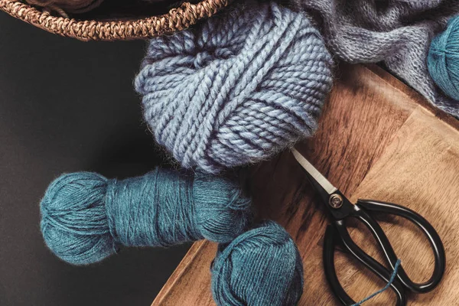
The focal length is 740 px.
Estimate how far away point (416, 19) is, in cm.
64.7
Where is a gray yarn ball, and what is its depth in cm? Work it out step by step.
Pixel: (236, 87)
Edge pixels: (145, 119), (327, 52)
Size in the image = √((327 − 145)² + (119 − 52)²) = 194 px
Real size ≈ 14.6 cm
Depth = focal length × real size / size in the image = 740 × 14.6 / 194 = 55.7 cm
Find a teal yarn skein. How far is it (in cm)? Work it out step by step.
Pixel: (138, 213)
Edge pixels: (42, 219), (249, 205)
Size in the image = √((249 − 42)² + (219 − 205)²) = 207 px
Real size ≈ 16.5 cm
Depth = focal length × real size / size in the image = 740 × 16.5 / 207 = 59.0 cm
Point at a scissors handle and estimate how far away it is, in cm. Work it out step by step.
Pixel: (389, 248)
Edge pixels: (366, 200), (440, 281)
Size in the image = √((440 − 366)² + (281 − 200)²) = 110 px
Real size ≈ 9.3 cm
Depth = focal length × real size / size in the image = 740 × 9.3 / 110 = 62.6 cm
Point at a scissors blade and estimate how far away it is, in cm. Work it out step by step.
Pixel: (314, 173)
Edge pixels: (291, 149), (333, 193)
Size in the image = √((333 − 291)² + (193 − 149)²) = 61 px
Real size ≈ 5.2 cm
Depth = focal length × real size / size in the image = 740 × 5.2 / 61 = 63.1 cm
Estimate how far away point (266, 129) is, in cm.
55.0
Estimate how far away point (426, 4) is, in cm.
62.3
